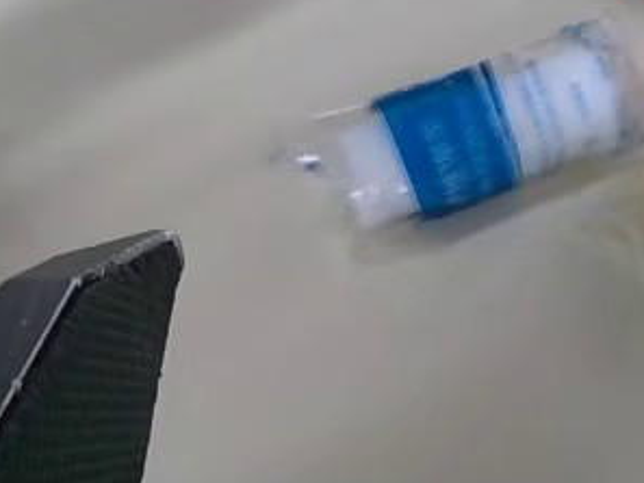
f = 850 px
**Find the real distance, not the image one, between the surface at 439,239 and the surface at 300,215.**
About 4.2 cm

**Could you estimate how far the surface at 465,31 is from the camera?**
About 28.0 cm

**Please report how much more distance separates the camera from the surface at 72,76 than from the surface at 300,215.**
About 5.3 cm

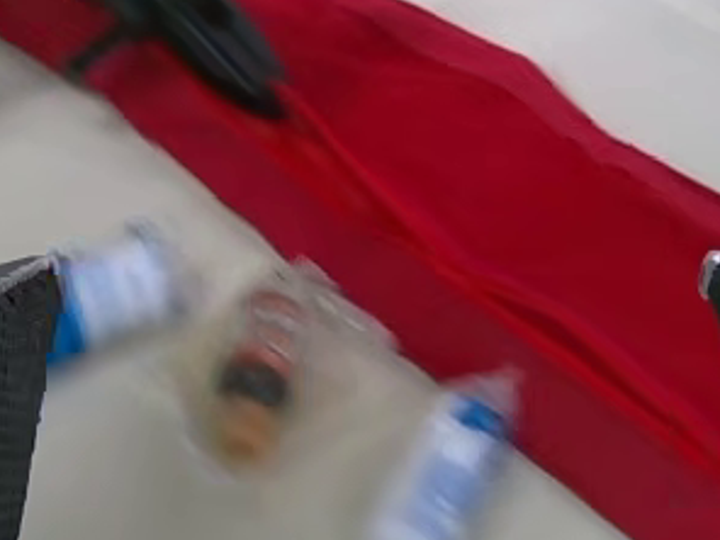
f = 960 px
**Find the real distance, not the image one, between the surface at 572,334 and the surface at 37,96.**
About 26.4 cm

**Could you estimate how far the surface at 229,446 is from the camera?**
About 32.1 cm

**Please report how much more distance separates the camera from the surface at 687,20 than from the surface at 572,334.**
About 18.9 cm

